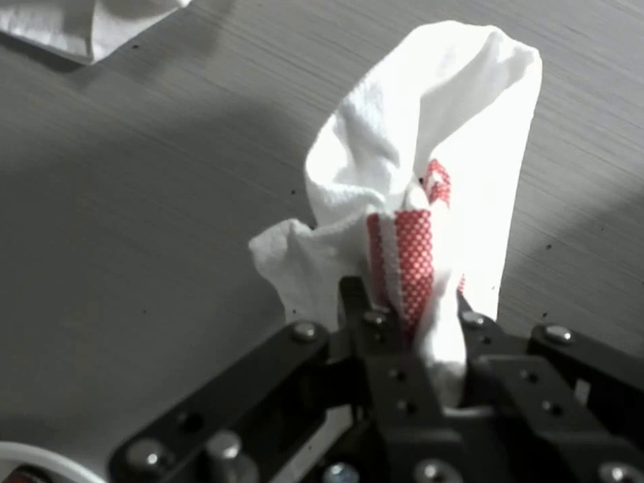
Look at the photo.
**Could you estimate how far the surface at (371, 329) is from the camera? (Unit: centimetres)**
~12.4 centimetres

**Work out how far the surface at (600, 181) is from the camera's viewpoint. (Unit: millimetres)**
~294 millimetres

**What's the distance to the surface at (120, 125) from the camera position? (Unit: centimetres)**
~32.0 centimetres

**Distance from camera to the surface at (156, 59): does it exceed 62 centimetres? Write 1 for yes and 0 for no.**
0

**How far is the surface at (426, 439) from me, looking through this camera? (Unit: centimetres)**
~8.0 centimetres

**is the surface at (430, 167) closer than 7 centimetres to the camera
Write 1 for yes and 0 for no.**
0

